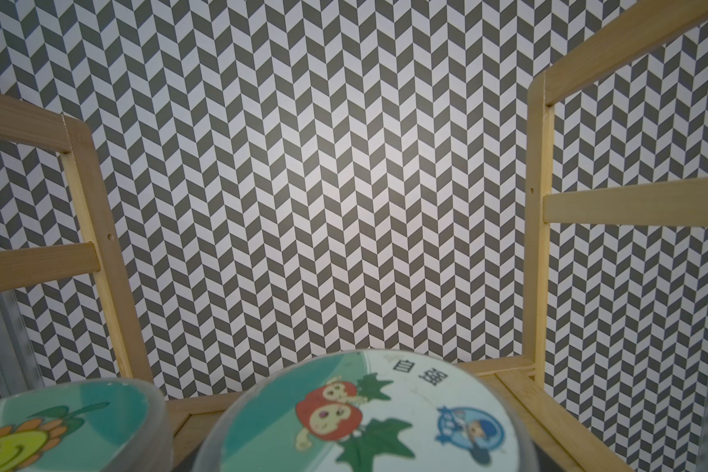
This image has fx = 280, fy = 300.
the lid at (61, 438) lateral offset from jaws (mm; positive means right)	-87
